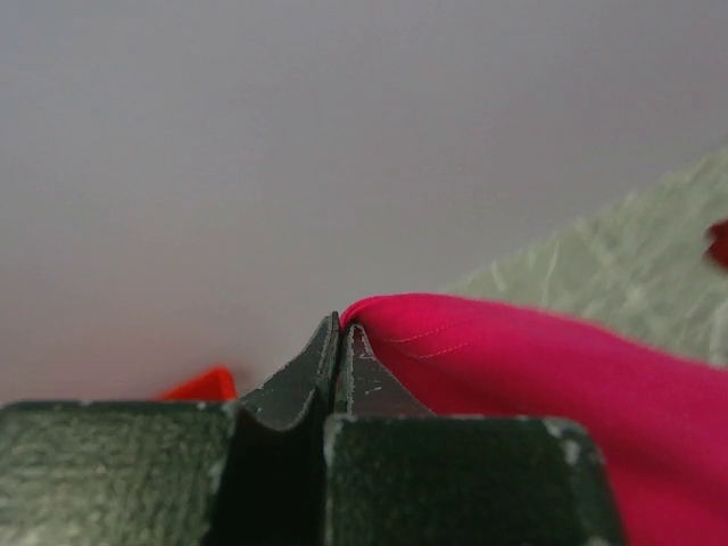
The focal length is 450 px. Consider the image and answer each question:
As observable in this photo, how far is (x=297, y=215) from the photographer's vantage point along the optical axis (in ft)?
1.682

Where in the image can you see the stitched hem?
(421, 337)

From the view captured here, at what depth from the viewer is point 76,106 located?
37.6 centimetres

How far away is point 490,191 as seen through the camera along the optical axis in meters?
0.594

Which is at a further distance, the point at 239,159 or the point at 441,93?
the point at 441,93

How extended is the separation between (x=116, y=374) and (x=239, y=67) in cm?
40.3

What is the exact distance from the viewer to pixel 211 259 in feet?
1.665

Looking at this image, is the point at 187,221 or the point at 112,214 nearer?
the point at 112,214

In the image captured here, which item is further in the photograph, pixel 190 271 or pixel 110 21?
pixel 190 271

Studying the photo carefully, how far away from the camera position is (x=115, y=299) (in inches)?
19.52

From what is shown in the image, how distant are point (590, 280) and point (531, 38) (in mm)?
318

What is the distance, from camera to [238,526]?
4.1 cm

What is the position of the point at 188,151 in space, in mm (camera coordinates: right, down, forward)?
(-169, -120, 430)

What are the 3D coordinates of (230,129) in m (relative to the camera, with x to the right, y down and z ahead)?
(-0.128, -0.143, 0.431)

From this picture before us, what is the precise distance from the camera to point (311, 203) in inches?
20.05

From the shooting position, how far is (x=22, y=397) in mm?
533

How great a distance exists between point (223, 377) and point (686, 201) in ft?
2.302

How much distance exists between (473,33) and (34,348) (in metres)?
0.591
